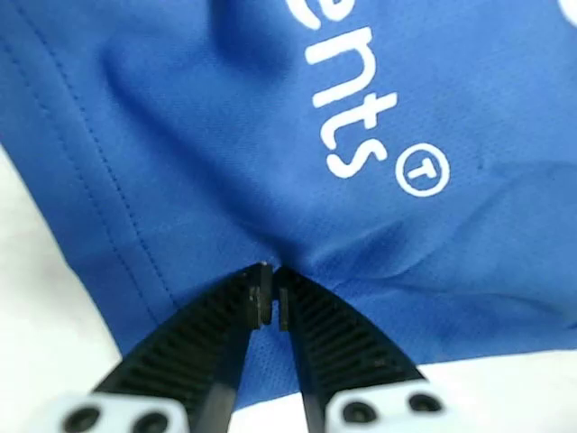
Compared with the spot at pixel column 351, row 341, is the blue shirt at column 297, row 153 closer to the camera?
No.
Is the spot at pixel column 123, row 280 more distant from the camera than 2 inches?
Yes.
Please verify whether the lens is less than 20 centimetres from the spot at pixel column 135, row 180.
Yes.
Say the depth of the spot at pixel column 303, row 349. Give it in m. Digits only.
0.094
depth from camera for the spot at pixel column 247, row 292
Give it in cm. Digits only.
11.1
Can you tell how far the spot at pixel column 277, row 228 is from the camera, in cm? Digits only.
11.9
